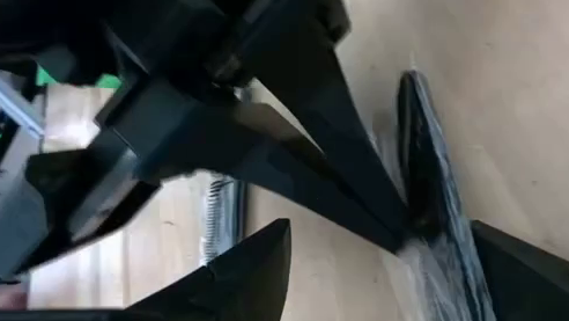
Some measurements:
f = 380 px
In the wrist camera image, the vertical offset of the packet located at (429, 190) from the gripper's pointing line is 0.3 inches up.
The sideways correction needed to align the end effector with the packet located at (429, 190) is 0.7 inches to the right.
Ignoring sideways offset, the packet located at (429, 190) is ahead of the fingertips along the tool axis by 0.5 inches.
